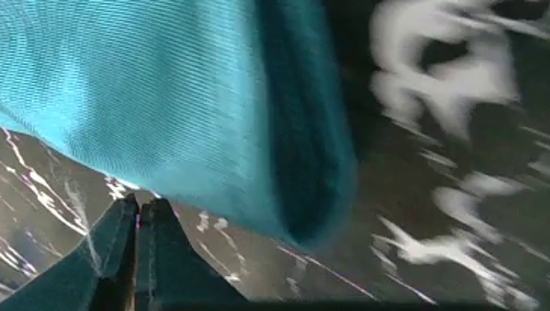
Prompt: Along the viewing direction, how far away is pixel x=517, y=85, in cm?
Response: 8.4 cm

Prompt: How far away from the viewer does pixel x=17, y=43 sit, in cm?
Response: 12.5 cm

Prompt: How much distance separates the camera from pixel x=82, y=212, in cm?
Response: 21.8 cm

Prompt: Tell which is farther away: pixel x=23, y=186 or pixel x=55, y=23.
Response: Pixel x=23, y=186

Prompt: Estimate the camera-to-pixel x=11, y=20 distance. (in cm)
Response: 12.0 cm

